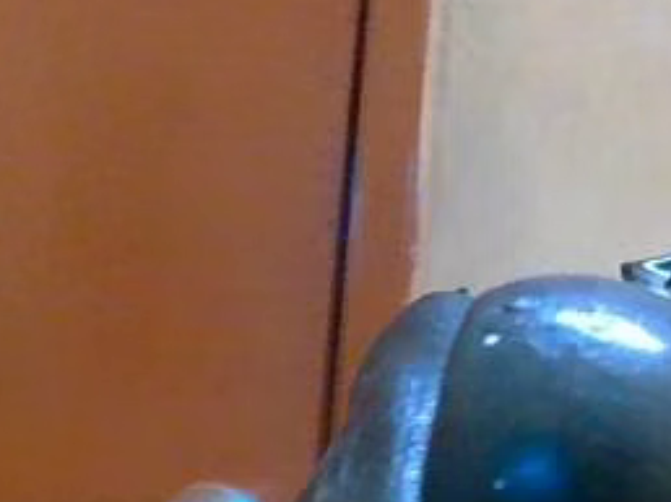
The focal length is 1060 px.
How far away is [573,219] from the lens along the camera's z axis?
0.605 m

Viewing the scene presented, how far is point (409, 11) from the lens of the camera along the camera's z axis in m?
0.615

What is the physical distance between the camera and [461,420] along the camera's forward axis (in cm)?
6.2

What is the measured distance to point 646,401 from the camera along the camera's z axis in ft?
0.192

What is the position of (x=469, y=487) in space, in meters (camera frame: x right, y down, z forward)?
(0.008, 0.013, 0.059)

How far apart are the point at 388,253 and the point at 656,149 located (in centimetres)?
16.6

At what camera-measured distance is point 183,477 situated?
0.602 metres

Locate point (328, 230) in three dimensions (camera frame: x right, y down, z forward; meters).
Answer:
(-0.002, -0.012, 0.584)

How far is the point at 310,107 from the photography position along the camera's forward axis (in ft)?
1.944

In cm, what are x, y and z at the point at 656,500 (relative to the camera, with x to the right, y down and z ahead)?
(1.8, 1.4, 5.7)

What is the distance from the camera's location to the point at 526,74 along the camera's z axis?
62.6 centimetres

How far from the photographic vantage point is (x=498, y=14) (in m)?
0.636

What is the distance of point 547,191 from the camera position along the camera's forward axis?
612mm
